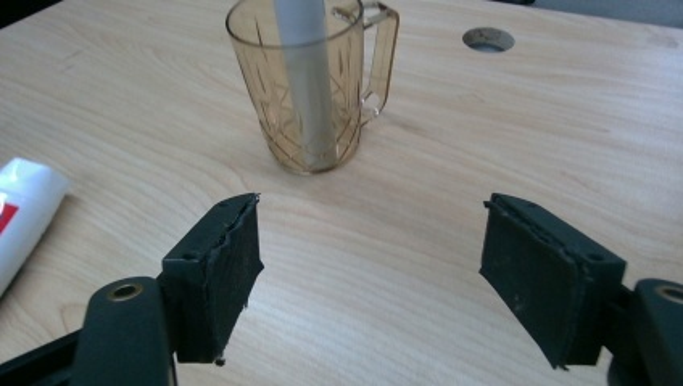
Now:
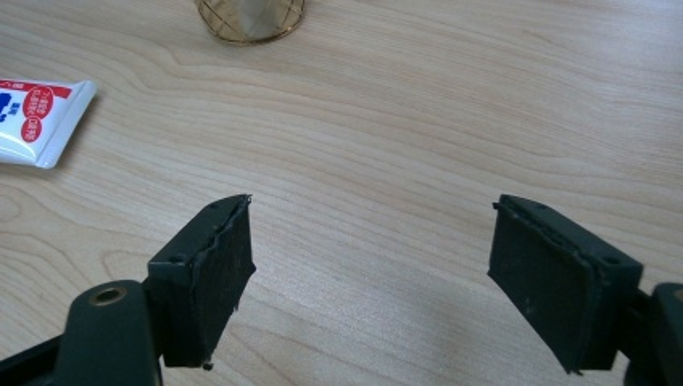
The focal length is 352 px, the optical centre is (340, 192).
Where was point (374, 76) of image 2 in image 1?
[424, 216]
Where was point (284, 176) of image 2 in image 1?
[346, 321]
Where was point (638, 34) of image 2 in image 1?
[672, 183]
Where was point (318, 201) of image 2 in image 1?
[377, 353]
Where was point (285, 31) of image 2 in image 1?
[343, 162]
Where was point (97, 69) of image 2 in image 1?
[176, 191]
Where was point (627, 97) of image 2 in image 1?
[665, 255]
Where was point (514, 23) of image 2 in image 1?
[553, 163]
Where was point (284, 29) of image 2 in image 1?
[341, 161]
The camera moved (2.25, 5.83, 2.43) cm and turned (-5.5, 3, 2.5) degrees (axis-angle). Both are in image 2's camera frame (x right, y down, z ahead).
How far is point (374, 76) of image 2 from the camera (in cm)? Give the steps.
In image 1: (424, 216)
Lens distortion: small
Without the rotation = (424, 216) rotated by (5.5, -3, -2.5) degrees = (405, 179)
Parallax in y = 179 - 76 = 103 px
Pixels from centre = 179 - 192 = -13 px
Depth = (focal length · move down - pixels from centre · move ahead) / parallax = (352 · 5.83 - (-13) · 2.43) / 103 = (2052.16 - (-31.59)) / 103 = 2083.75 / 103 = 20.2 cm
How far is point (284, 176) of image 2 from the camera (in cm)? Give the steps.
In image 1: (346, 321)
Lens distortion: small
Without the rotation = (346, 321) rotated by (5.5, -3, -2.5) degrees = (332, 284)
Parallax in y = 284 - 176 = 108 px
Pixels from centre = 284 - 192 = 92 px
Depth = (focal length · move down - pixels from centre · move ahead) / parallax = (352 · 5.83 - 92 · 2.43) / 108 = (2052.16 - 223.56) / 108 = 1828.6 / 108 = 16.9 cm
